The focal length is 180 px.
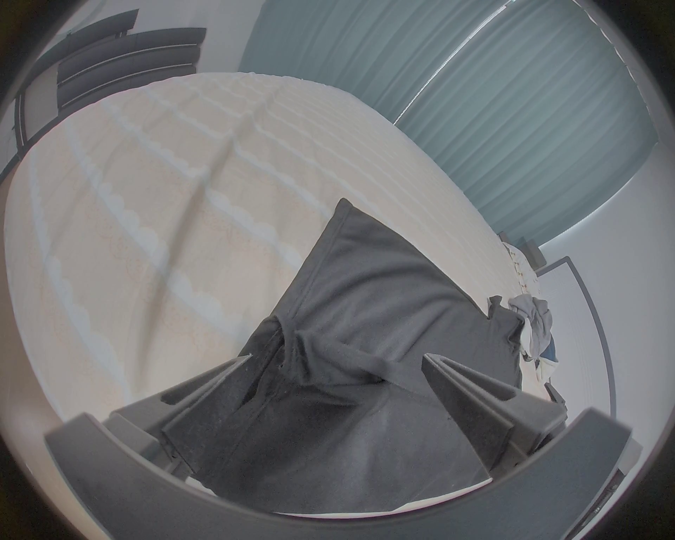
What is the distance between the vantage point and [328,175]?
248 millimetres

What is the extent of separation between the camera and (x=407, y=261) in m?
0.228

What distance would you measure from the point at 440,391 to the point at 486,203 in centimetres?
176.7

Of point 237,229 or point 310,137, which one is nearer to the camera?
point 237,229

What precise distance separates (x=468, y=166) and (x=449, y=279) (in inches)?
55.13

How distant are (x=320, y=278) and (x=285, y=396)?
9.6 centimetres

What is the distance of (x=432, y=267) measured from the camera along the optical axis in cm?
25.9

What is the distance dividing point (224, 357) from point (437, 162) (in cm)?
163.2

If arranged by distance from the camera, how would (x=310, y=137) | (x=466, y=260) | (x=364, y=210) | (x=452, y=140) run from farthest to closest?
1. (x=452, y=140)
2. (x=466, y=260)
3. (x=310, y=137)
4. (x=364, y=210)

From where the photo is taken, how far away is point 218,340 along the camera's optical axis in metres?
0.104

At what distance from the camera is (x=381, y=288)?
0.190 m

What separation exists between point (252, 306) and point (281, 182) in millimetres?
145

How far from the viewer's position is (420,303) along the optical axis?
0.696ft

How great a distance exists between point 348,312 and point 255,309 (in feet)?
0.253

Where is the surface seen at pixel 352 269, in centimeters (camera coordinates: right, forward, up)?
(1.6, 18.0, 0.1)

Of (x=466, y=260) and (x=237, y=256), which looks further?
(x=466, y=260)

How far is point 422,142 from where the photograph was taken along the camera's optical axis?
1117 millimetres

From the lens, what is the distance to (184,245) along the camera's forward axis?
0.376ft

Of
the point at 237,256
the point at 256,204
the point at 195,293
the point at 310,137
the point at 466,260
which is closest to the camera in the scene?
the point at 195,293

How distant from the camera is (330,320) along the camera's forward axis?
14.6 cm

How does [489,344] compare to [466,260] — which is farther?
[466,260]

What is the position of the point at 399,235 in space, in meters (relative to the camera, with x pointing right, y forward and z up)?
(0.090, 0.248, 0.049)

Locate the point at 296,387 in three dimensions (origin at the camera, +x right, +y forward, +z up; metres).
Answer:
(-0.026, 0.110, -0.080)
